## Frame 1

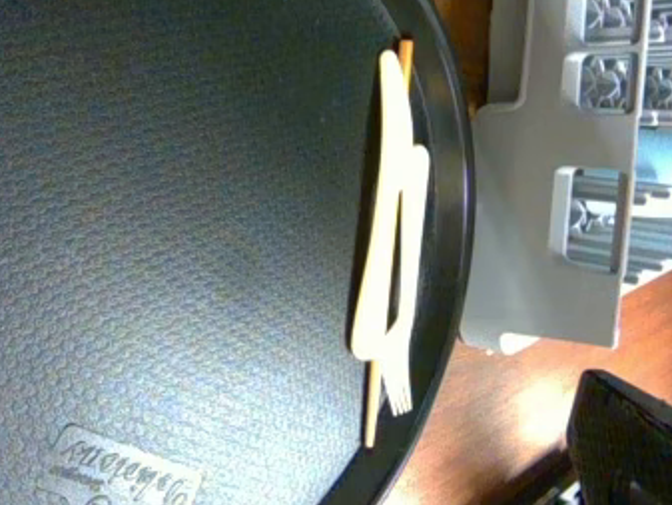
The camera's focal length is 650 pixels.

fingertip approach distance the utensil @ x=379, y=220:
0.25 m
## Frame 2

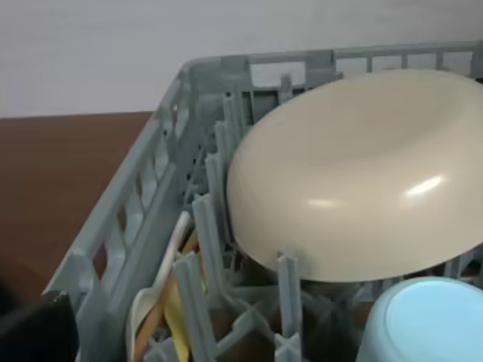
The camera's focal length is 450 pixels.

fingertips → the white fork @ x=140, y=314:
0.21 m
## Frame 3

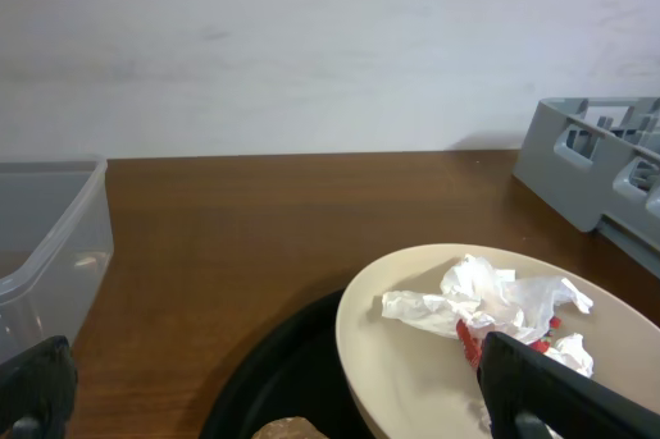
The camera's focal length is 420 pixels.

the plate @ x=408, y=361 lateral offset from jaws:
Right by 0.09 m
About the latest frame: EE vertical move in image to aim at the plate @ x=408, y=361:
Down
